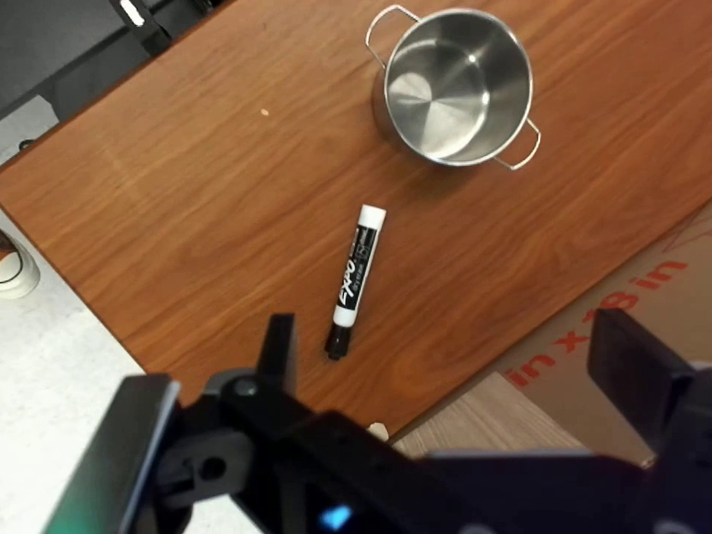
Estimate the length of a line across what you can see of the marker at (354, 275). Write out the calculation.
True span ≈ 11.9 cm
Edges: (332, 359), (374, 207)
Apparent span = √((374 - 332)² + (359 - 207)²) = 158 px
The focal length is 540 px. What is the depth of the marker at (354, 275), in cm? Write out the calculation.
Depth = focal length × true span / apparent span = 540 × 11.9 / 158 = 40.7 cm
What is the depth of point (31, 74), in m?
0.384
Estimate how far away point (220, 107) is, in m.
0.384
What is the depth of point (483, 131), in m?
0.395
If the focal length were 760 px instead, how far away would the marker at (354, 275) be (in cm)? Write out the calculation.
Depth = focal length × true span / apparent span = 760 × 11.9 / 158 = 57.2 cm
